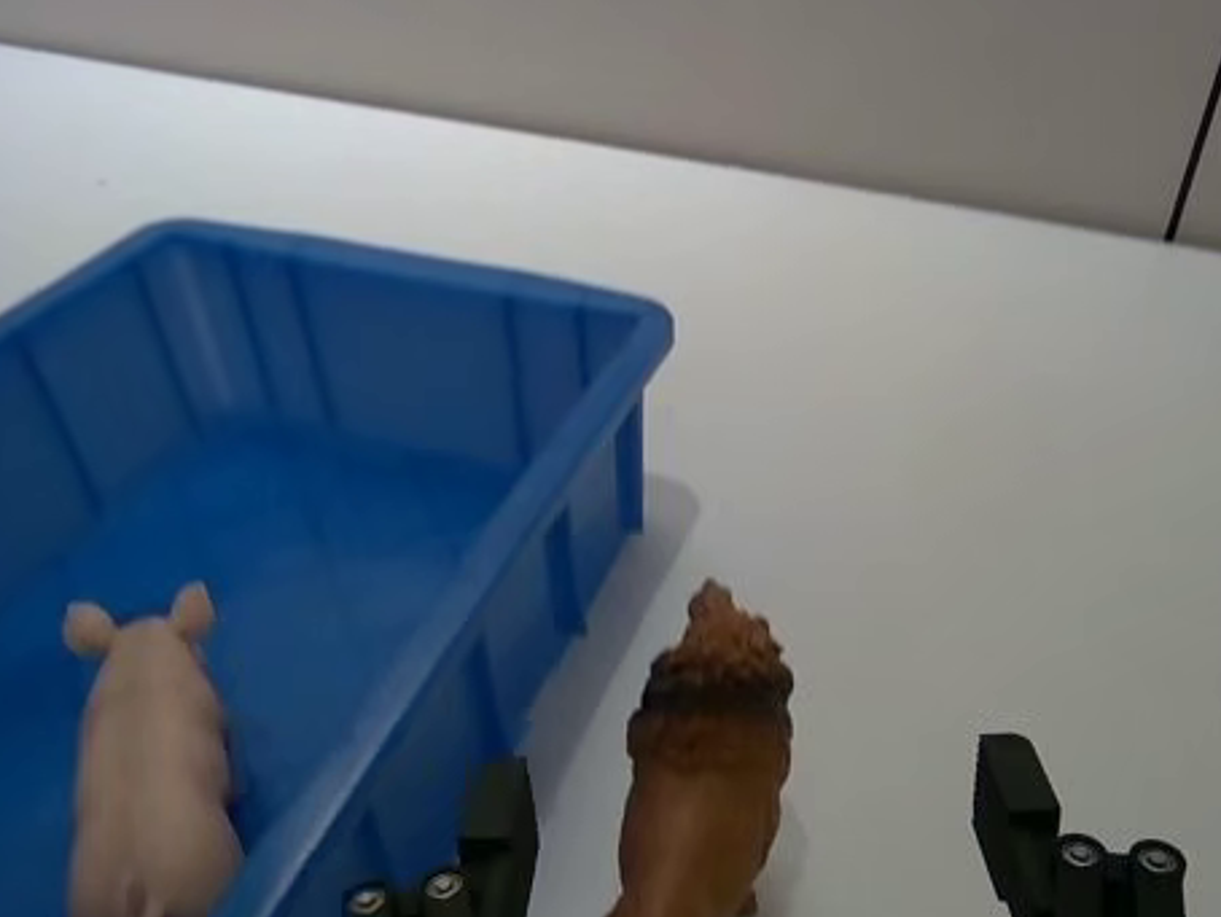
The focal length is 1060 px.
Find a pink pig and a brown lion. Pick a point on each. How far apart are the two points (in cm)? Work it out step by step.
Pink pig: pixel (149, 778), depth ≈ 20.2 cm
Brown lion: pixel (697, 778), depth ≈ 20.6 cm
Offset in the image plane ≈ 10.5 cm
Depth offset = 20.6 − 20.2 = 0.4 cm
Distance = √(offset in the image plane² + depth offset²) = √(10.5² + 0.4²) = 10.5 cm
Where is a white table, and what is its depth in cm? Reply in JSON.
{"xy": [1163, 477], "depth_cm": 37.2}
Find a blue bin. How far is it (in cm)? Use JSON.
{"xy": [574, 310], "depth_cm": 30.8}
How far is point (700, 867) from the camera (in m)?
0.197
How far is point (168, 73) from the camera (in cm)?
63.1
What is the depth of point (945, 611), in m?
0.321
